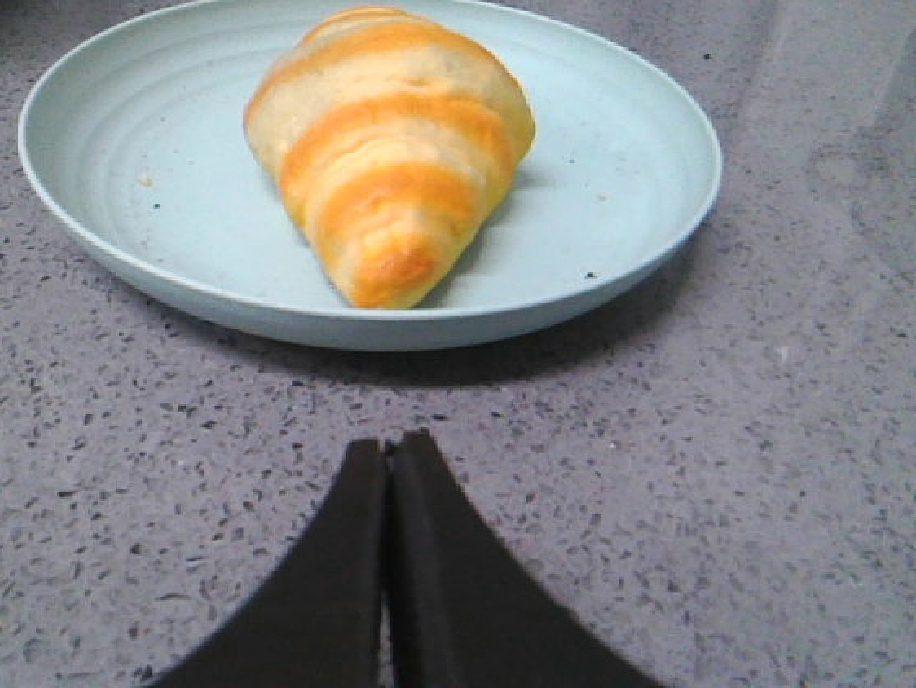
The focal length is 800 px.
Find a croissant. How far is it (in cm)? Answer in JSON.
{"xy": [391, 150], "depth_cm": 20.2}
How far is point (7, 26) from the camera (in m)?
0.348
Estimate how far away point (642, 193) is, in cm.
24.9
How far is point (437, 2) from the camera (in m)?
0.322
